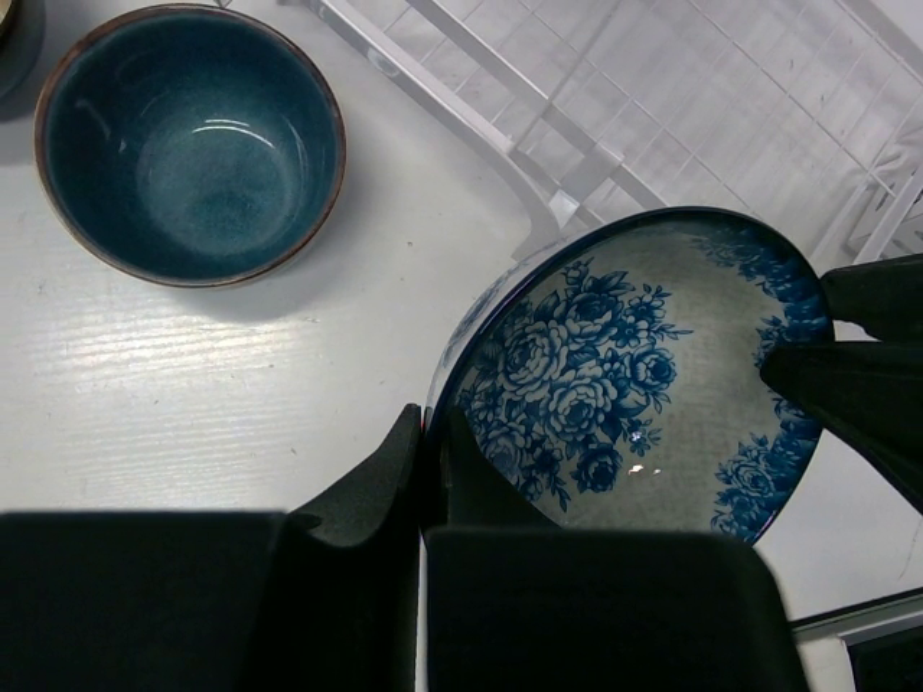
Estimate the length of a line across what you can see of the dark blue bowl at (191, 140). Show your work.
Physical size ≈ 13.7 cm
Edge pixels: (36, 146), (343, 146)
Size in pixels = 343 - 36 = 307 px
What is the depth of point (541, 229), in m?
0.37
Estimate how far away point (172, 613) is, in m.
0.03
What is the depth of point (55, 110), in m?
0.26
